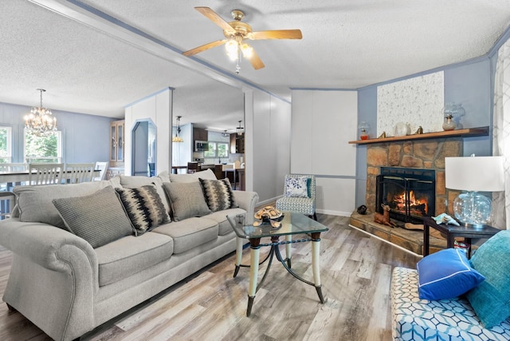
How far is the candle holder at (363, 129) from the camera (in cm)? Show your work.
Endpoints: (363, 121), (363, 140)
Actual size ≈ 35.5 cm
Apparent size = 140 - 121 = 19 px
Focal length ≈ 250 px
Depth = focal length × actual size / apparent size = 250 × 35.5 / 19 = 467.1 cm
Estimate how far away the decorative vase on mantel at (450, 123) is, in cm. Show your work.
Endpoints: (449, 114), (449, 130)
Actual size ≈ 22.8 cm
Apparent size = 130 - 114 = 16 px
Depth = focal length × actual size / apparent size = 250 × 22.8 / 16 = 356.2 cm
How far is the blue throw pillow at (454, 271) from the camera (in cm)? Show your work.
Endpoints: (418, 278), (484, 278)
Actual size ≈ 33.6 cm
Apparent size = 484 - 418 = 66 px
Depth = focal length × actual size / apparent size = 250 × 33.6 / 66 = 127.3 cm
